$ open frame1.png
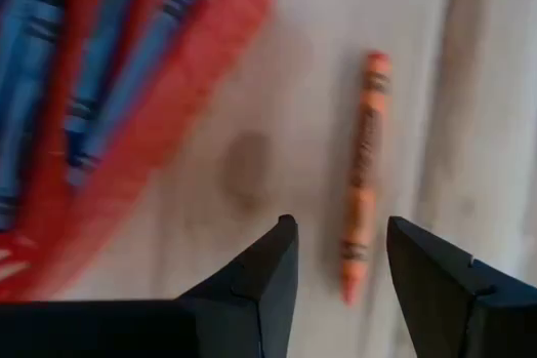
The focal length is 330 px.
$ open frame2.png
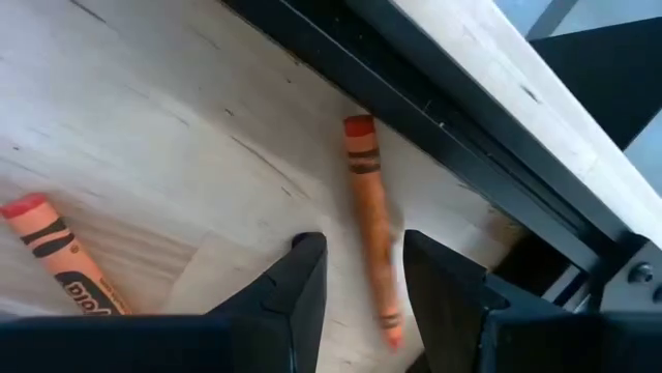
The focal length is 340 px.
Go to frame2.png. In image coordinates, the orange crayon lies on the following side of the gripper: left.
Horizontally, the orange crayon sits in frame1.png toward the right.
